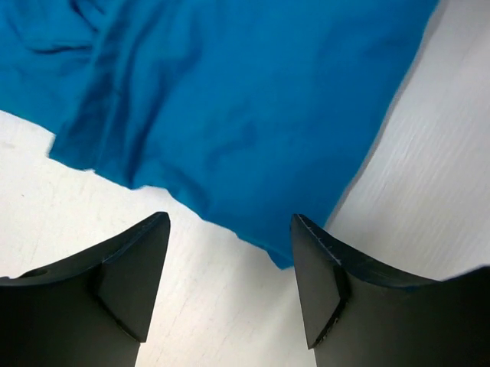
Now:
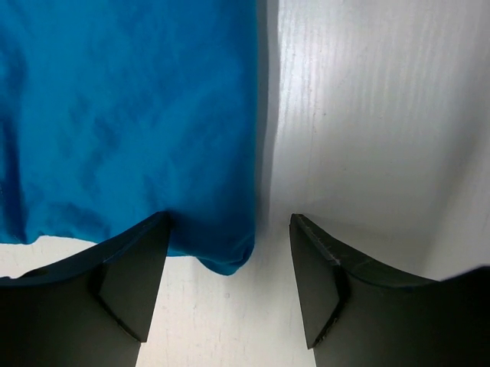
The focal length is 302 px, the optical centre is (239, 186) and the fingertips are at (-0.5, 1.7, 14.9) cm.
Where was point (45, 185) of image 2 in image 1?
[167, 148]
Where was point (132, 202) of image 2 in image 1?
[240, 189]
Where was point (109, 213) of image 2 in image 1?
[214, 190]
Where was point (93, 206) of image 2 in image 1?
[201, 179]
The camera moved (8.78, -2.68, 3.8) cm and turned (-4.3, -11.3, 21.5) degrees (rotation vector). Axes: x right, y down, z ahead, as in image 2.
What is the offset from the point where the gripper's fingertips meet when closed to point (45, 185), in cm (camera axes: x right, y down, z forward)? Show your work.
Match in image 1: (167, 148)
Lens distortion: small
Corrected for the turn = (167, 148) rotated by (4.3, 11.3, -21.5) degrees = (213, 144)
Shift in x = 213 - 45 = 168 px
Pixels from centre = 213 - 239 = -26 px
Depth = (focal length · move right - pixels from centre · move ahead) / shift = (302 · 8.78 - (-26) · 3.8) / 168 = (2651.56 - (-98.8)) / 168 = 2750.36 / 168 = 16.4 cm
Right of the camera ≈ -10.7 cm
Down from the camera ≈ -0.1 cm
Offset = (right, down, depth) - fingertips = (-10.7, -0.1, 16.4) - (-0.5, 1.7, 14.9) = (-10.2, -1.8, 1.5) cm
If I closed now, would that point be between the fingertips? no
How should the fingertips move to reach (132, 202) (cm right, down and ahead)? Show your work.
Match in image 1: (240, 189)
Lens distortion: small
Corrected for the turn = (240, 189) rotated by (4.3, 11.3, -21.5) degrees = (296, 155)
Shift in x = 296 - 132 = 164 px
Pixels from centre = 296 - 239 = 57 px
Depth = (focal length · move right - pixels from centre · move ahead) / shift = (302 · 8.78 - 57 · 3.8) / 164 = (2651.56 - 216.6) / 164 = 2434.96 / 164 = 14.8 cm
Right of the camera = (x - centre x) · depth / focal length = (132 - 239) · 14.8 / 302 = -5.2 cm
Down from the camera = (y - centre y) · depth / focal length = (202 - 186) · 14.8 / 302 = 0.8 cm
Offset = (right, down, depth) - fingertips = (-5.2, 0.8, 14.8) - (-0.5, 1.7, 14.9) = (-4.7, -0.9, -0.1) cm
If I closed now, would that point be between the fingertips? maybe
